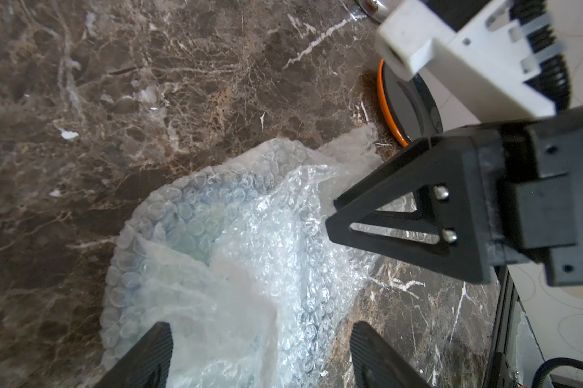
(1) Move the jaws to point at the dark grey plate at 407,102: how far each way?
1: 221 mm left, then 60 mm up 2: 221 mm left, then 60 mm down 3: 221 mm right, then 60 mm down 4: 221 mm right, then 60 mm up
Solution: 4
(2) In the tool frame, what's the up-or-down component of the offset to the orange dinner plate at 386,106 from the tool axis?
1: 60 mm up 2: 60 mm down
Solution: 1
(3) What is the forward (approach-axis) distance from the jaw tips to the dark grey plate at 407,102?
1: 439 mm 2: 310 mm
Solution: 2
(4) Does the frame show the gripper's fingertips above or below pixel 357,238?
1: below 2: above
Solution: 1
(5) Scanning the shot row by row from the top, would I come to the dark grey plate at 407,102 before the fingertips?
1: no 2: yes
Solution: 2
